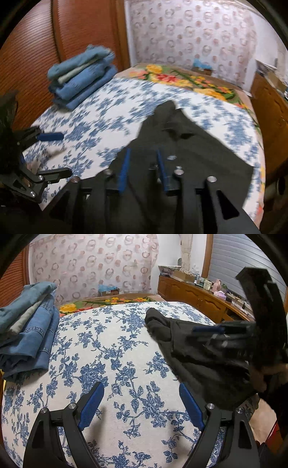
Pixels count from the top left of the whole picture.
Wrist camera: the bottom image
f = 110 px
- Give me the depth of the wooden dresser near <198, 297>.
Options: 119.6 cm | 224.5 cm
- 119.6 cm
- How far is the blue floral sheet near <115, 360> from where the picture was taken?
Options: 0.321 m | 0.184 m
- 0.184 m
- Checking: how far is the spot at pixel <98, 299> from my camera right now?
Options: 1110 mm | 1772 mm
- 1110 mm
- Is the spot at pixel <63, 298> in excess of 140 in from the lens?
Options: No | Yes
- No
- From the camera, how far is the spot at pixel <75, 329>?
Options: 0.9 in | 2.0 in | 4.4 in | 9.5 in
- 9.5 in
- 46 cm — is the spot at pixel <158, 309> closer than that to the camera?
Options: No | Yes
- Yes
